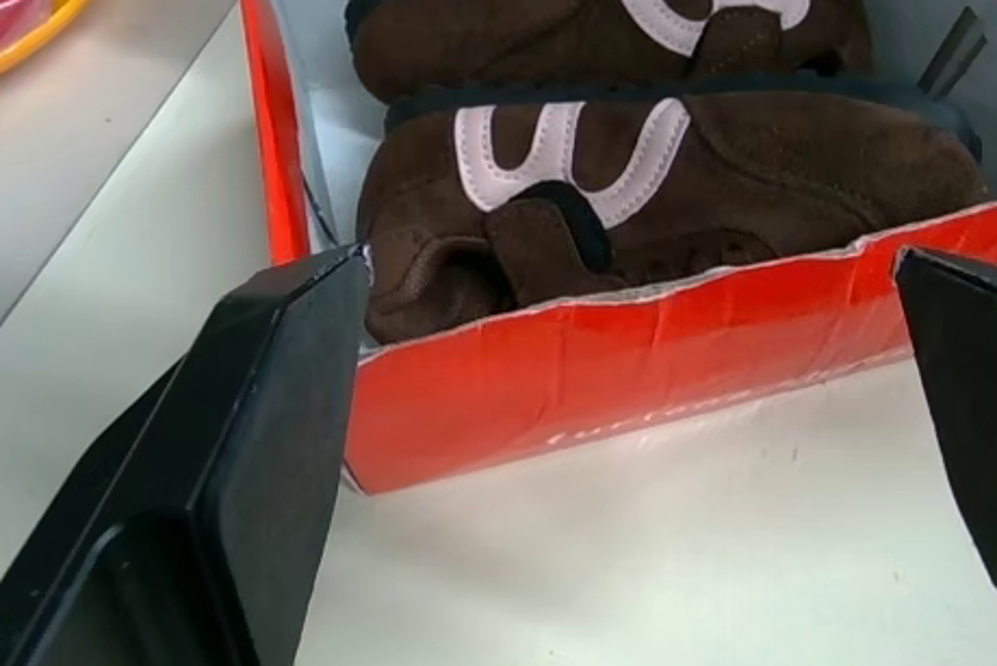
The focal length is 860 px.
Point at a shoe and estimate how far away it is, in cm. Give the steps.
Location: (519, 205)
Opposite edges: (362, 238), (921, 118)
Apparent span = sqrt((921 - 362)^2 + (238 - 118)^2) = 572 px
True span: about 14.0 cm
Distance from the camera = focal length * true span / apparent span = 860 * 14.0 / 572 = 21.0 cm
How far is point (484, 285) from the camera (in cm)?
21.9
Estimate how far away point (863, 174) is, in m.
0.203
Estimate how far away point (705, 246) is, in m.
0.205
